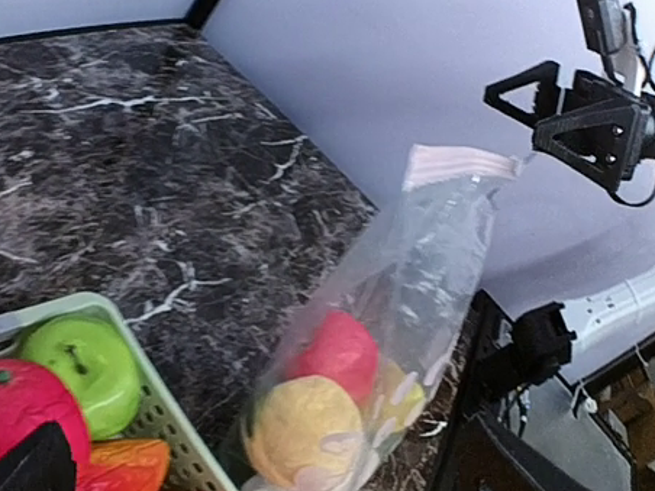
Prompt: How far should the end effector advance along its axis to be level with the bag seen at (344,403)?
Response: about 14.4 cm

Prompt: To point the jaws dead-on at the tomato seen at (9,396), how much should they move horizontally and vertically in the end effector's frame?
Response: left by 10.7 cm, down by 6.8 cm

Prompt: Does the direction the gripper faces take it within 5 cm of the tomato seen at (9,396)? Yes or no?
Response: no

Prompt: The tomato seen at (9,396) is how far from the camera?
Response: about 18.1 cm

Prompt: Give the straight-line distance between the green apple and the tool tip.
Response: about 19.7 cm

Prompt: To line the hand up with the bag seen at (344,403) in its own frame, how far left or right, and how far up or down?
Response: right by 5.2 cm, down by 15.1 cm

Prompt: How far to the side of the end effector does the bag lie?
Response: right by 5.2 cm

